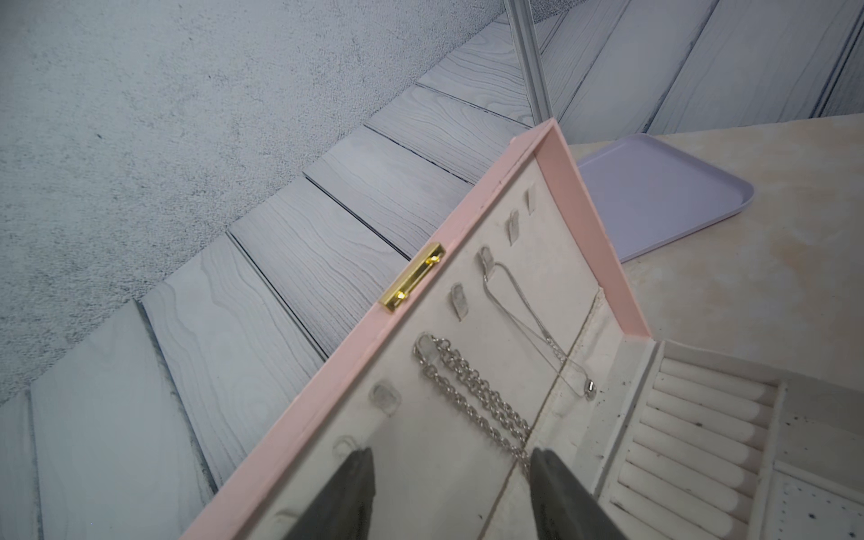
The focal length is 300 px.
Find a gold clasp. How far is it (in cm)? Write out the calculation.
Location: (427, 257)
Opposite edges: (384, 306), (440, 244)
Size in pixels = √((440 − 384)² + (306 − 244)²) = 84 px
True size ≈ 3.3 cm
Distance from the camera = focal length × true size ÷ size in pixels = 300 × 3.3 ÷ 84 = 11.8 cm
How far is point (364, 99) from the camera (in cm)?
46.1
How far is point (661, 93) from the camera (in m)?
0.524
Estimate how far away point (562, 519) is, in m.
0.068
